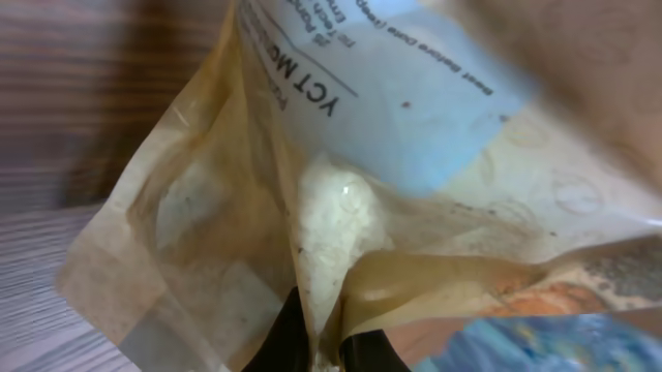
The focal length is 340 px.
Can you measure pixel (73, 119) to pixel (138, 125)? I need it in millimeters.
=> They're about 28 mm apart.
How far does pixel (103, 64) lie from the point of view of this shot? I need it in millimeters.
=> Approximately 164 mm.
Quick check: how far is pixel (126, 25) from pixel (65, 299)? I need it in millimeters.
=> About 146 mm.
Camera distance of pixel (67, 251)? I need it in millimeters.
=> Maybe 177 mm.
